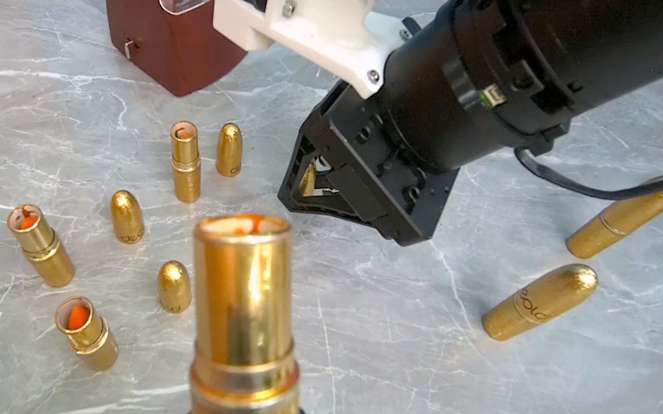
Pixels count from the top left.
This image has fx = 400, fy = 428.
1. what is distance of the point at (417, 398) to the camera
0.241 m.
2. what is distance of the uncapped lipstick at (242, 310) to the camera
0.060 m.
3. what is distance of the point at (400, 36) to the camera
0.199 m.
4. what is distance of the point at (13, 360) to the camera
0.187 m.
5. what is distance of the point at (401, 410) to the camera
0.234 m.
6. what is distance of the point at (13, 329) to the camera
0.195 m.
